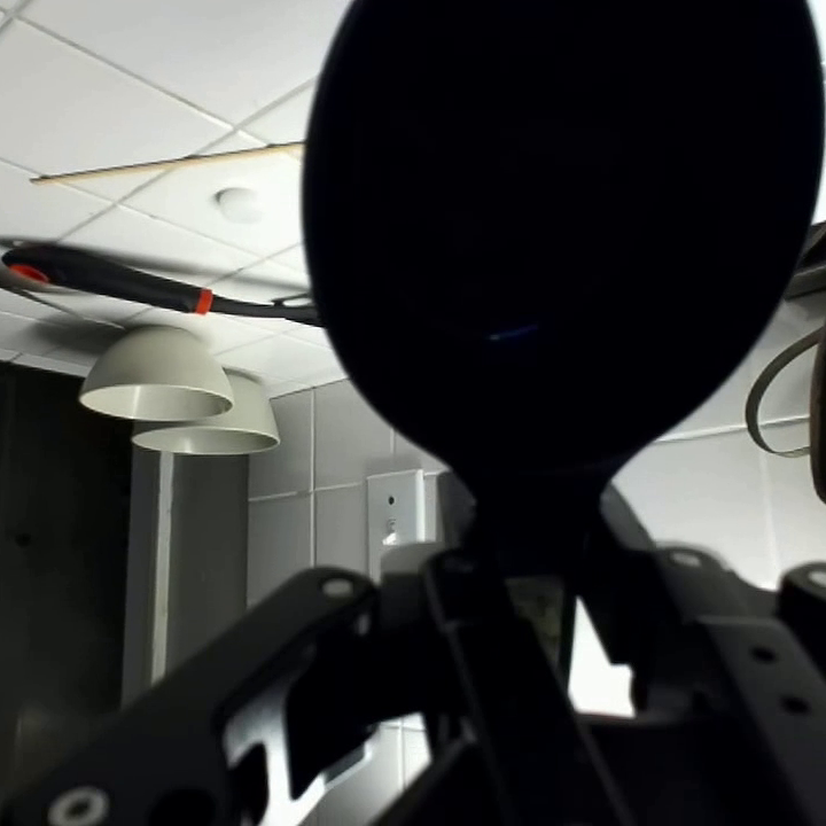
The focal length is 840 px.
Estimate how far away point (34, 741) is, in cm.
272.1
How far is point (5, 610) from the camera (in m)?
2.698
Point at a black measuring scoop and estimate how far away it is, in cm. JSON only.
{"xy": [556, 217], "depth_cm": 16.0}
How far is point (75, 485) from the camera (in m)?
2.928
